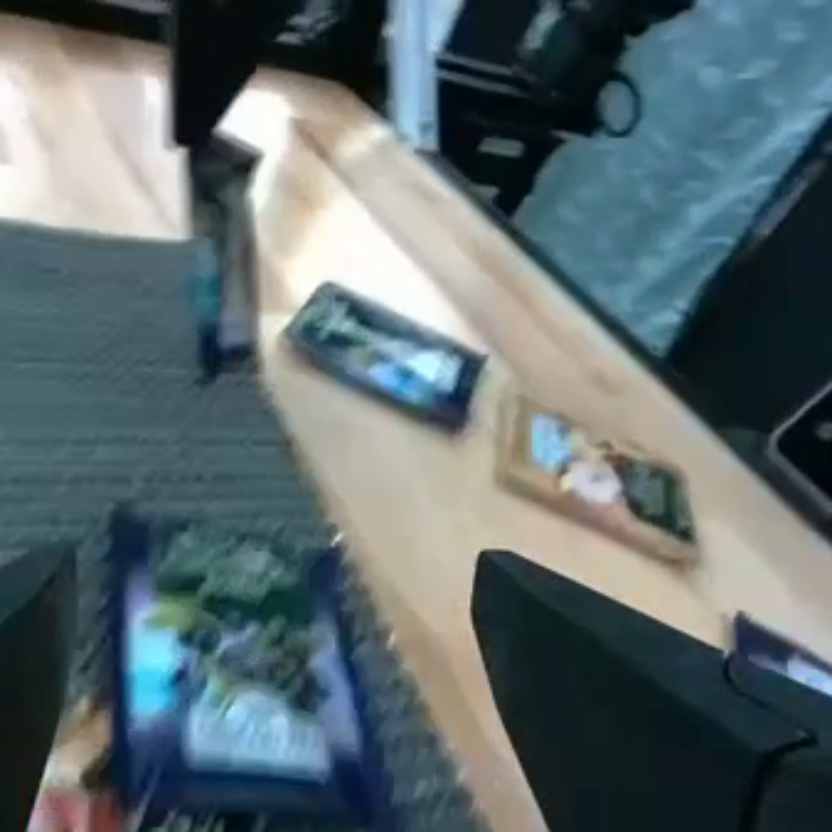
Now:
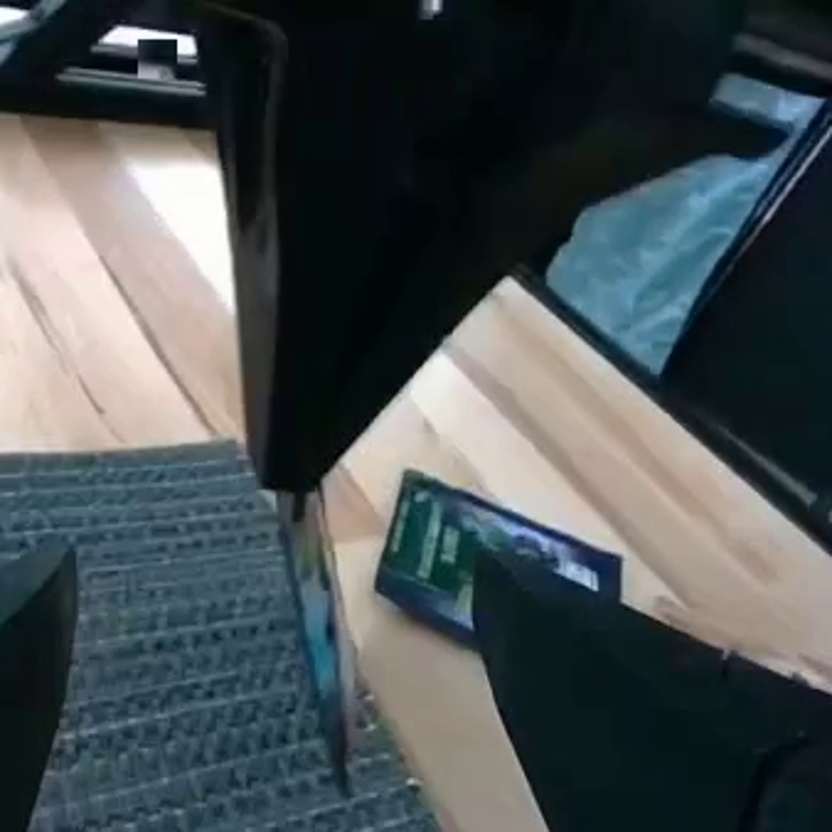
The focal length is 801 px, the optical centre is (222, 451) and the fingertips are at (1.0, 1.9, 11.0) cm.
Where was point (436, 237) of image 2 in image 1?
out of view
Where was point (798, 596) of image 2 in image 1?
[631, 406]
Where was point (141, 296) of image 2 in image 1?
[134, 154]
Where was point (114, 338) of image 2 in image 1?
[105, 172]
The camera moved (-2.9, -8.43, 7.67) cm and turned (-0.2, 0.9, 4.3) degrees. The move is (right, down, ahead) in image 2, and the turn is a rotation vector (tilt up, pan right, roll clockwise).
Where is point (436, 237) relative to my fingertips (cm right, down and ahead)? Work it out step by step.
Same point in image 1: out of view, so can't triangulate
Depth ~ 10.2 cm
Right of the camera = (x - centre x) * depth / focal length = (436 - 222) * 10.2 / 801 = 2.7 cm
Down from the camera = (y - centre y) * depth / focal length = (237 - 451) * 10.2 / 801 = -2.7 cm
Offset = (right, down, depth) - fingertips = (2.7, -2.7, 10.2) - (1.0, 1.9, 11.0) = (1.7, -4.6, -0.8) cm
Between the fingers? no
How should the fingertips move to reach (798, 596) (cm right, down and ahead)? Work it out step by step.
Same point in image 1: (631, 406)
Lens distortion: small
Corrected for the turn = (631, 406) rotated by (0.2, -0.9, -4.3) degrees = (611, 374)
Shift in y = 374 - 596 = -222 px
Pixels from centre = 374 - 451 = -77 px
Depth = (focal length * move down - pixels from centre * move ahead) / shift = (801 * (-8.43) - (-77) * 7.67) / (-222) = (-6752.43 - (-590.59)) / (-222) = -6161.84 / (-222) = 27.8 cm
Right of the camera ~ 20.3 cm
Down from the camera ~ 5.1 cm
Offset = (right, down, depth) - fingertips = (20.3, 5.1, 27.8) - (1.0, 1.9, 11.0) = (19.3, 3.2, 16.8) cm
Between the fingers? no
